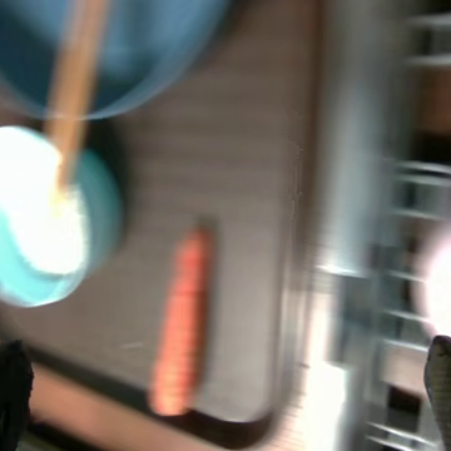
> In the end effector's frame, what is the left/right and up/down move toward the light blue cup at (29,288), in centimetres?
left: 14.1, down: 9.7
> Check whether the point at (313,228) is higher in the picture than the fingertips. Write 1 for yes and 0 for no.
1
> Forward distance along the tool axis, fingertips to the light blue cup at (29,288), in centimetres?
17.9
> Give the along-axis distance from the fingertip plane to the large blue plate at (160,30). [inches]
7.4
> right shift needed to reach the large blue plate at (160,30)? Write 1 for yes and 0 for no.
0
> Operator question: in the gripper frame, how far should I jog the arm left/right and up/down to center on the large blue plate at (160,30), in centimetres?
left: 3.5, up: 7.5
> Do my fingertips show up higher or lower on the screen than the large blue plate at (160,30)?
lower
